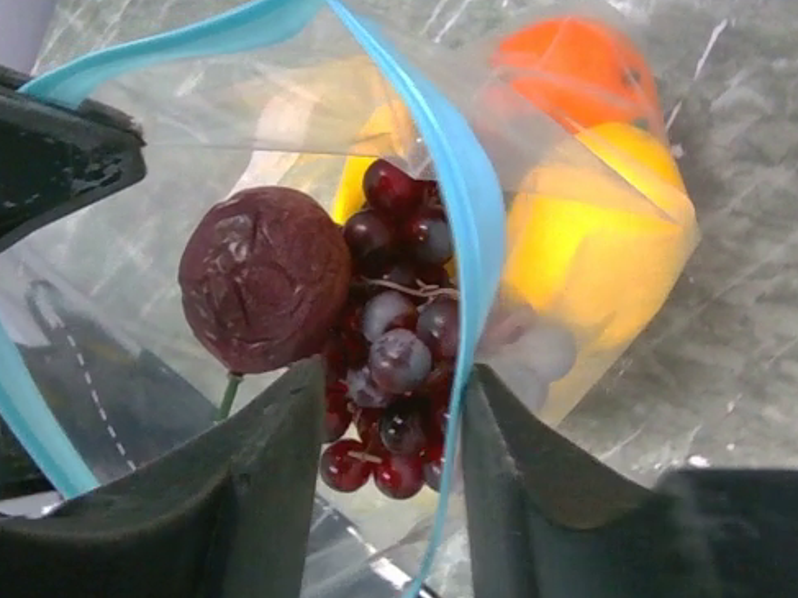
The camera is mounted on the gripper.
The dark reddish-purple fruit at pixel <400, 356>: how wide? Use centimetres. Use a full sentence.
In reality, the dark reddish-purple fruit at pixel <400, 356> is 1.7 centimetres wide.
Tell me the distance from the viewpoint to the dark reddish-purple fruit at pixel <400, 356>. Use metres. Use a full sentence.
The dark reddish-purple fruit at pixel <400, 356> sits 0.189 metres from the camera.
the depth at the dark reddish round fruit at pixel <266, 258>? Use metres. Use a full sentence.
The dark reddish round fruit at pixel <266, 258> has a depth from the camera of 0.188 metres.
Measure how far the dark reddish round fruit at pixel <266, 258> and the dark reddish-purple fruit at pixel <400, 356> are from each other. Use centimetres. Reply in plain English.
Straight-line distance, the dark reddish round fruit at pixel <266, 258> to the dark reddish-purple fruit at pixel <400, 356>: 4.4 centimetres.
